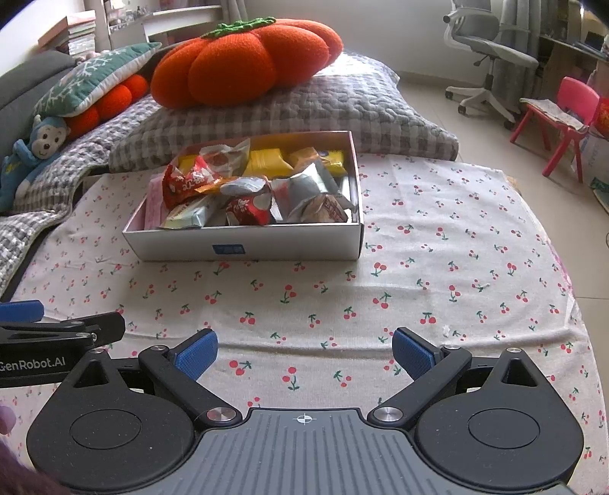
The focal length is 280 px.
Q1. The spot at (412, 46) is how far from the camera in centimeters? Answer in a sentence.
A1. I'd estimate 154.9 cm.

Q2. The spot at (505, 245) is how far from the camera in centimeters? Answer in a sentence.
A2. I'd estimate 27.2 cm.

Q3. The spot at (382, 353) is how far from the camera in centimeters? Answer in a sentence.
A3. I'd estimate 21.0 cm.

